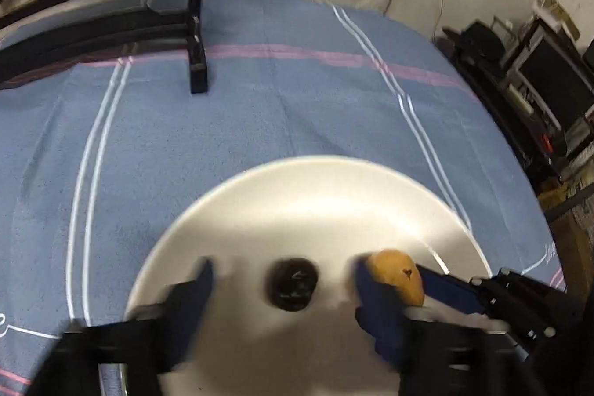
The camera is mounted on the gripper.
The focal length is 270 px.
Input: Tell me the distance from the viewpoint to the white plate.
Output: 17.8 centimetres
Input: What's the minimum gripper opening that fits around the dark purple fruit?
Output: 3.0 centimetres
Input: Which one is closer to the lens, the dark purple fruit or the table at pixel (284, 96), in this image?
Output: the dark purple fruit
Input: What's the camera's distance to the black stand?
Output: 22.2 centimetres
